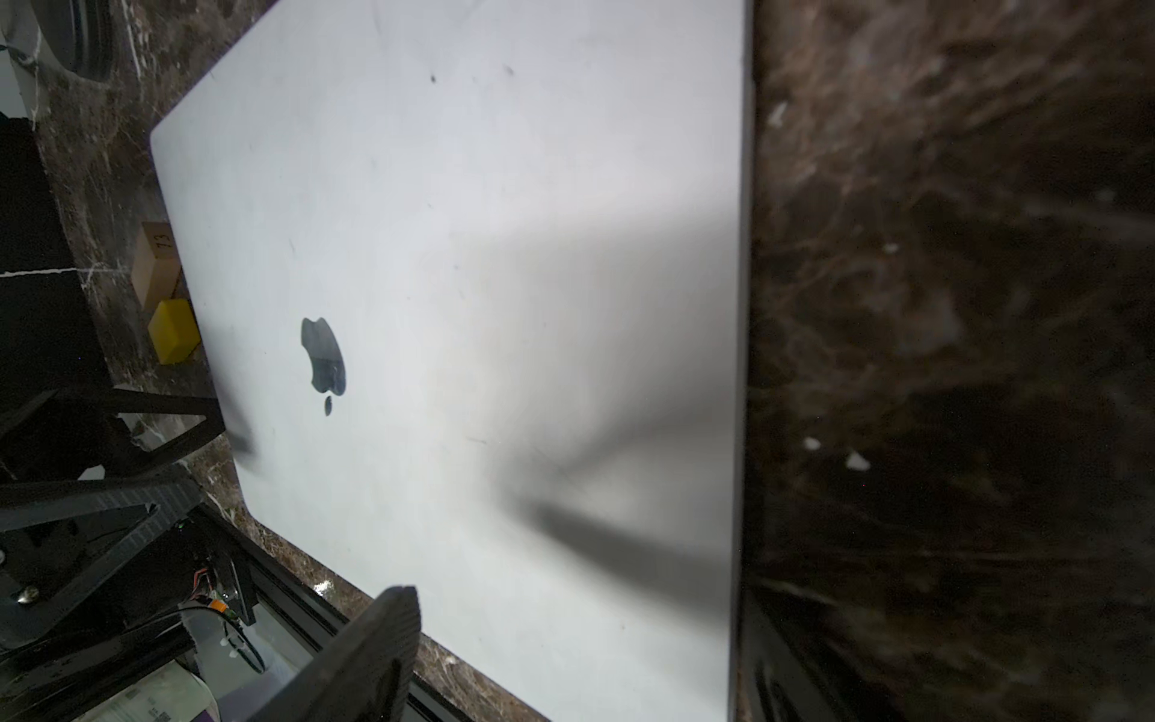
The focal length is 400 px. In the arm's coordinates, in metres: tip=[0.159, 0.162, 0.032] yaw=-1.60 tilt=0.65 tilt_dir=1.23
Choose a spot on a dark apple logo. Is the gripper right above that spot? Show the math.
Dark apple logo: pixel (319, 339)
Where the gripper would land: (608, 561)
Gap right in the picture ≈ -0.125 m
Gap up in the picture ≈ 0.042 m
Picture right, in the arm's axes = (cos(yaw), sin(yaw)) = (cos(-1.60), sin(-1.60)) = (-0.029, -1.000)
Picture up, in the arm's axes = (-sin(yaw), cos(yaw)) = (1.000, -0.029)
Move = gap right × picture right + gap up × picture up = -0.125 × (-0.029, -1.000) + 0.042 × (1.000, -0.029) = (0.046, 0.124) m
New position = tip + move = (0.159, 0.162) + (0.046, 0.124) = (0.205, 0.286) m
Distance to move = √(0.046² + 0.124²) = 0.132 m
Lined up (within 0.02 m)? 0.132 ≥ 0.02, so no
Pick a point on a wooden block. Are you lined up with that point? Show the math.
Wooden block: pixel (158, 262)
Where the gripper would land: (608, 561)
Gap right in the picture ≈ -0.325 m
Gap up in the picture ≈ 0.065 m
Picture right, in the arm's axes = (cos(yaw), sin(yaw)) = (cos(-1.60), sin(-1.60)) = (-0.029, -1.000)
Picture up, in the arm's axes = (-sin(yaw), cos(yaw)) = (1.000, -0.029)
Move = gap right × picture right + gap up × picture up = -0.325 × (-0.029, -1.000) + 0.065 × (1.000, -0.029) = (0.074, 0.323) m
New position = tip + move = (0.159, 0.162) + (0.074, 0.323) = (0.233, 0.485) m
Distance to move = √(0.074² + 0.323²) = 0.331 m
Lined up (within 0.02 m)? 0.331 ≥ 0.02, so no
